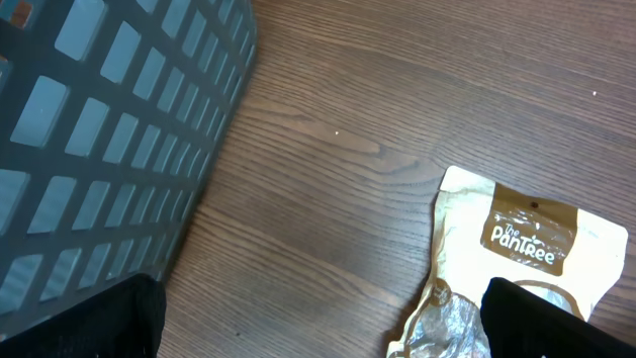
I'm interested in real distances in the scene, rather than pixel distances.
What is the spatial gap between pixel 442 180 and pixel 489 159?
4.8 centimetres

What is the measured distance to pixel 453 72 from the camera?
0.320m

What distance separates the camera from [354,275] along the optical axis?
0.306 m

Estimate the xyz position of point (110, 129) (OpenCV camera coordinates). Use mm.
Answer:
(-102, -24, 159)

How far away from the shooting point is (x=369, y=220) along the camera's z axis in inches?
12.23

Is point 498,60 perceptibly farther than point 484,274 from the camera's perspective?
Yes

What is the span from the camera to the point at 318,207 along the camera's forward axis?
31.7 cm

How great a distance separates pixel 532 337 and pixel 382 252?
234 mm

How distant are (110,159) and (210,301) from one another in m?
0.199

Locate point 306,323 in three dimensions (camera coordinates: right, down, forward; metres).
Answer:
(-0.010, 0.134, 0.306)

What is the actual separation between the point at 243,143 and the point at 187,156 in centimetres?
8.9

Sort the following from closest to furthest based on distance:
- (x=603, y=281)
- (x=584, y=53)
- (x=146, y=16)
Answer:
(x=146, y=16) < (x=603, y=281) < (x=584, y=53)

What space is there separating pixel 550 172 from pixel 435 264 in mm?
138

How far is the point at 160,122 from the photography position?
198mm

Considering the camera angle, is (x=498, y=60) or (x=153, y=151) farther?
(x=498, y=60)

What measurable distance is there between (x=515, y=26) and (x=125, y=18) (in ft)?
1.108

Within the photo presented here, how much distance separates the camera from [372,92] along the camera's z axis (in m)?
0.326

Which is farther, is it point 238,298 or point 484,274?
point 238,298

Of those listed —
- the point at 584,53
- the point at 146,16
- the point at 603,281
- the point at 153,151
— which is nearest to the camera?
the point at 146,16

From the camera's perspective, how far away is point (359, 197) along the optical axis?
12.37 inches

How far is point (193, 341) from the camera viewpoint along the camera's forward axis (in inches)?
12.42

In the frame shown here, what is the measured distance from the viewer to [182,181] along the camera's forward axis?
0.256 m

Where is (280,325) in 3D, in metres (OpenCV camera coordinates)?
(-0.035, 0.137, 0.308)
